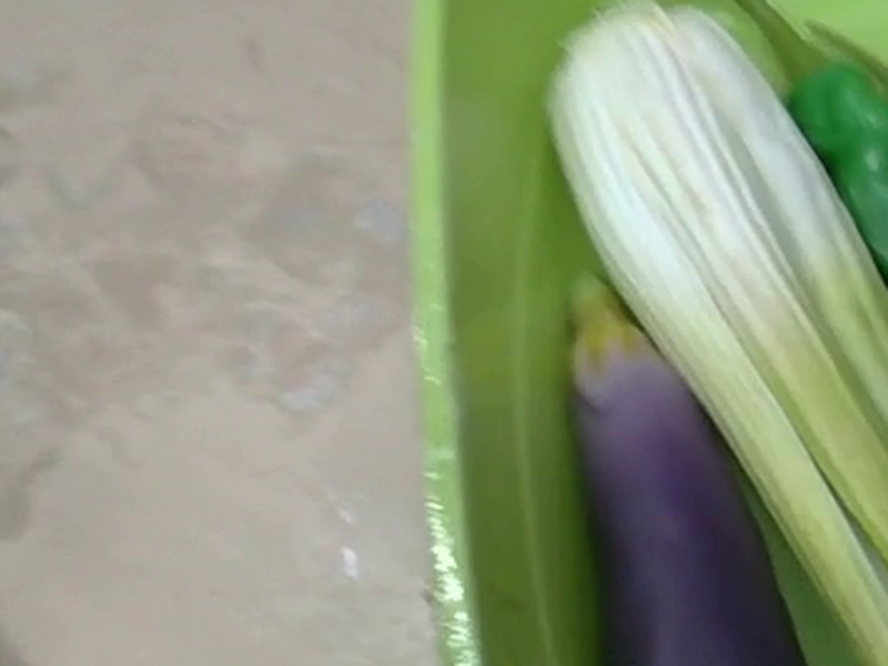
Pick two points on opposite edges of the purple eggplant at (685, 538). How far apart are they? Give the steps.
Physical span ≈ 3.7 cm
Opposite edges: (600, 567), (751, 516)
Span in pixels = √((751 − 600)² + (567 − 516)²) = 159 px
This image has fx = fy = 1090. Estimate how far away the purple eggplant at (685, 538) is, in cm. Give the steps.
Distance from the camera = focal length × physical span ÷ span in pixels = 1090 × 3.7 ÷ 159 = 25.4 cm
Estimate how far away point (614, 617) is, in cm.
24.6
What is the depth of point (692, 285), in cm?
26.7
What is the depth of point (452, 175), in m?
0.262
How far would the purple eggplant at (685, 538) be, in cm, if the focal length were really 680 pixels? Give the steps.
Distance from the camera = focal length × physical span ÷ span in pixels = 680 × 3.7 ÷ 159 = 15.8 cm
